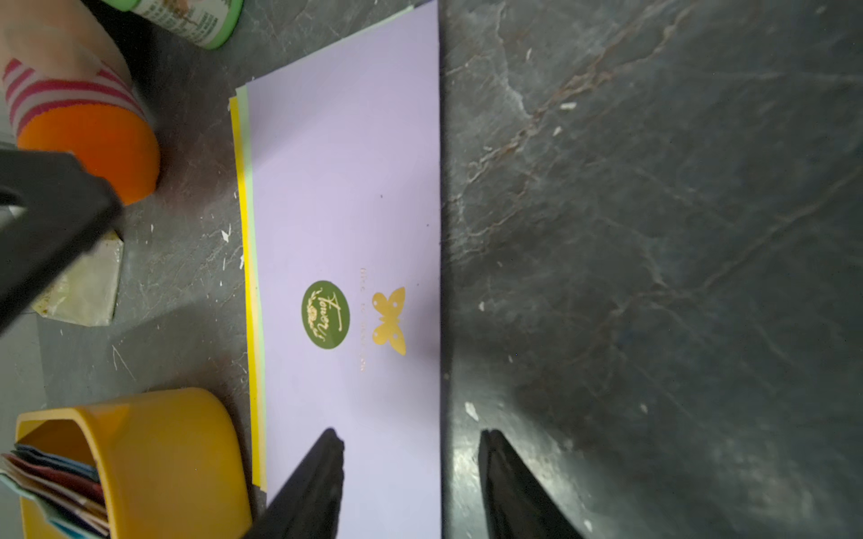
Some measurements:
(1) In which direction and by how much should the end effector translate sideways to align with the lilac paper envelope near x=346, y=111? Reply in plain English.
Solution: Estimate: 3.4 cm to the left.
(2) In which direction and by how much should the end effector translate sideways to align with the mustard storage box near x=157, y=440? Reply in plain English.
Solution: Estimate: 13.8 cm to the left.
(3) In the eye-in-hand camera, how far vertically is the lilac paper envelope from the gripper's approach line? Reply in plain English.
Solution: Move 8.7 cm up.
(4) what depth is the lilac paper envelope at
Reply in plain English.
Solution: The camera is 13.9 cm from the lilac paper envelope.
(5) Along the line the hand is pointing, how far ahead of the fingertips does the mustard storage box lie? Reply in plain English.
Solution: Approx. 4.1 cm.
